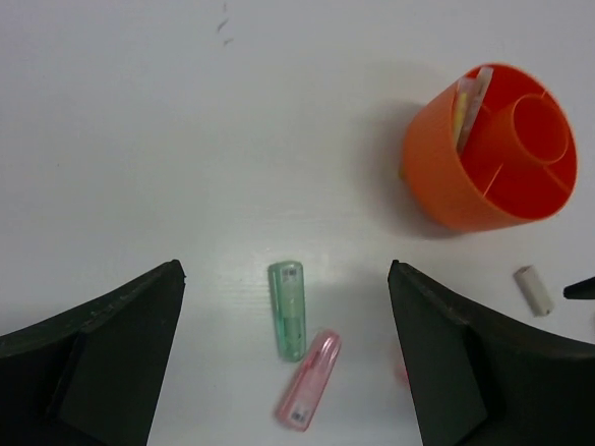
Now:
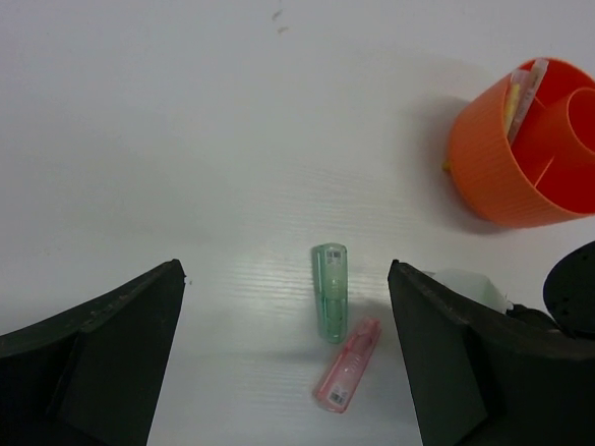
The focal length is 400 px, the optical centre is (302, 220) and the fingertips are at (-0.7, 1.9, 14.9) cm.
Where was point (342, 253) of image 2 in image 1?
[298, 270]
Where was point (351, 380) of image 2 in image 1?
[312, 398]
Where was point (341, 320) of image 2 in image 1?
[299, 338]
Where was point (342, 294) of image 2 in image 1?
[299, 312]
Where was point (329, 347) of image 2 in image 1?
[287, 366]
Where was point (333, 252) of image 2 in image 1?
[288, 270]
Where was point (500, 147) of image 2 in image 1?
[449, 156]
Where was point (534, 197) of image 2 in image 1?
[484, 205]
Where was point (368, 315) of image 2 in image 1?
[328, 330]
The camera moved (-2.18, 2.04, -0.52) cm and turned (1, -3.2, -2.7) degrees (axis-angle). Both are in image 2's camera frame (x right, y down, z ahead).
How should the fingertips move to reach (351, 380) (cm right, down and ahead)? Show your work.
Match in image 1: (312, 398)
Lens distortion: small
Without the rotation = (312, 398) rotated by (-1, 3.2, 2.7) degrees = (326, 408)
Shift in y = 408 - 380 = 28 px
Pixels from centre = 408 - 220 = 188 px
Depth = (focal length · move down - pixels from centre · move ahead) / shift = (400 · 2.04 - 188 · (-0.52)) / 28 = (816 - (-97.76)) / 28 = 913.76 / 28 = 32.6 cm
Right of the camera = (x - centre x) · depth / focal length = (351 - 302) · 32.6 / 400 = 4.0 cm
Down from the camera = (y - centre y) · depth / focal length = (380 - 220) · 32.6 / 400 = 13.0 cm
Offset = (right, down, depth) - fingertips = (4.0, 13.0, 32.6) - (-0.7, 1.9, 14.9) = (4.7, 11.1, 17.7) cm
Between the fingers? no
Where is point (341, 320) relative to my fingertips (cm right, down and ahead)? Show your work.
Match in image 1: (299, 338)
Lens distortion: small
Without the rotation = (299, 338) rotated by (-1, 3.2, 2.7) degrees = (316, 346)
Shift in y = 346 - 320 = 26 px
Pixels from centre = 346 - 220 = 126 px
Depth = (focal length · move down - pixels from centre · move ahead) / shift = (400 · 2.04 - 126 · (-0.52)) / 26 = (816 - (-65.52)) / 26 = 881.52 / 26 = 33.9 cm
Right of the camera = (x - centre x) · depth / focal length = (341 - 302) · 33.9 / 400 = 3.3 cm
Down from the camera = (y - centre y) · depth / focal length = (320 - 220) · 33.9 / 400 = 8.5 cm
Offset = (right, down, depth) - fingertips = (3.3, 8.5, 33.9) - (-0.7, 1.9, 14.9) = (4.0, 6.6, 19.0) cm
Between the fingers? no
